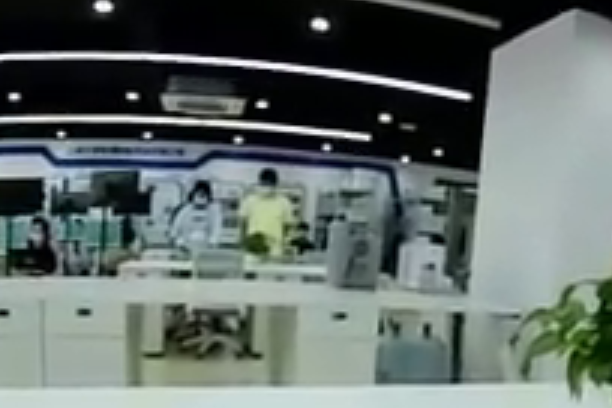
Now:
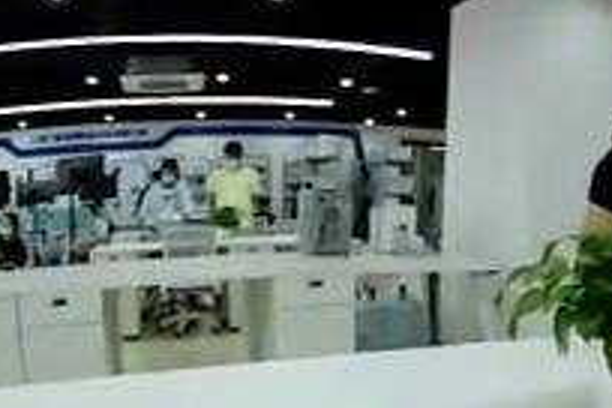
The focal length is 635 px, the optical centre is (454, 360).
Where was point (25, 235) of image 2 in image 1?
[56, 243]
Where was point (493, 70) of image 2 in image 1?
[529, 115]
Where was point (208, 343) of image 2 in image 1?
[230, 366]
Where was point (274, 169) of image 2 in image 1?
[308, 199]
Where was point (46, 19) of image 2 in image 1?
[91, 31]
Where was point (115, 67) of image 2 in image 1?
[156, 85]
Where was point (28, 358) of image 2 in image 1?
[48, 364]
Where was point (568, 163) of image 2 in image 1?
[598, 211]
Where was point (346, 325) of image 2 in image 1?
[368, 359]
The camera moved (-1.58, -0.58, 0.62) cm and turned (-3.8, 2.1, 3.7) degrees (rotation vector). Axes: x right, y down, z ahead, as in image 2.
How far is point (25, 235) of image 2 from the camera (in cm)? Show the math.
Match in image 1: (56, 243)
Lens distortion: too large to triangulate
Estimated depth ≈ 437.2 cm
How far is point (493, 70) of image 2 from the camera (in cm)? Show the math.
Match in image 1: (529, 115)
Lens distortion: too large to triangulate
Estimated depth ≈ 328.1 cm
